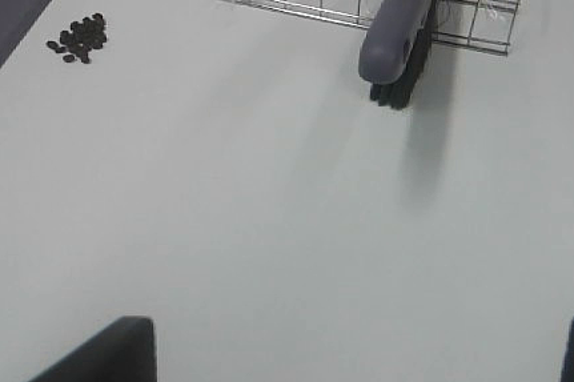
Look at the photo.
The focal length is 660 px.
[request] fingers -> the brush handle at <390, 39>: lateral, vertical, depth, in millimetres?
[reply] right by 25; up by 14; forward by 305
